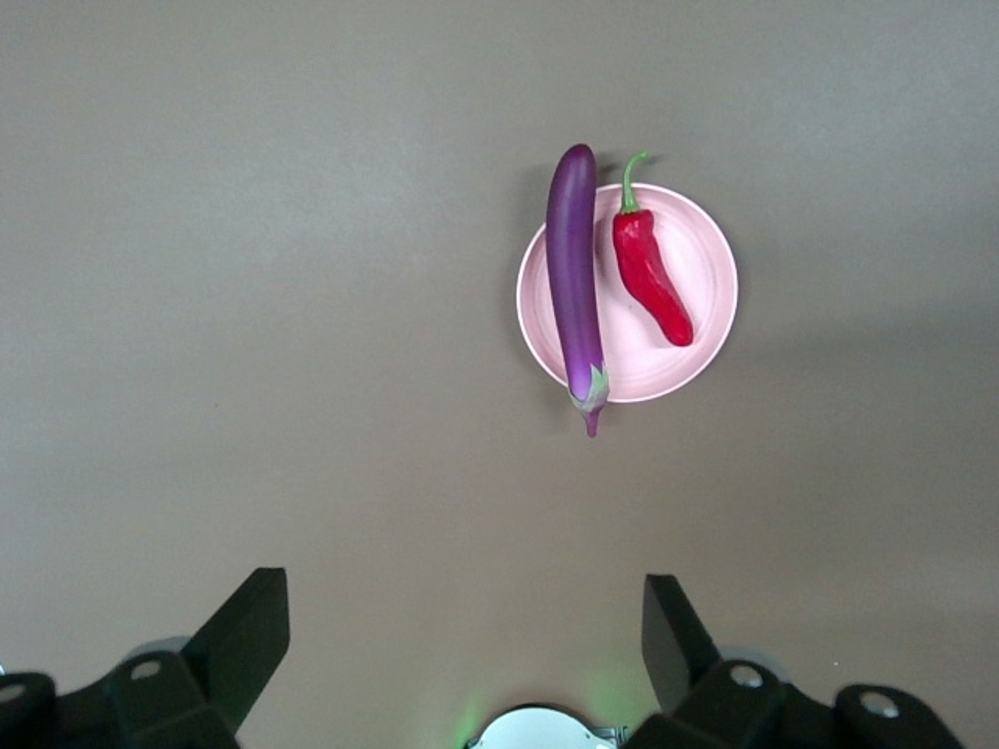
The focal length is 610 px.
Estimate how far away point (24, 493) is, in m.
0.676
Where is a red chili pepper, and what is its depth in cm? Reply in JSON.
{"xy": [636, 248], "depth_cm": 52.3}
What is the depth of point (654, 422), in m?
0.605
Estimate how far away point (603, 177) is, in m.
0.549
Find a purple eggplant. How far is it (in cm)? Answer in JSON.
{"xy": [573, 183], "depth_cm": 48.8}
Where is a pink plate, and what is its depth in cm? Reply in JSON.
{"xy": [647, 367], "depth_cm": 58.2}
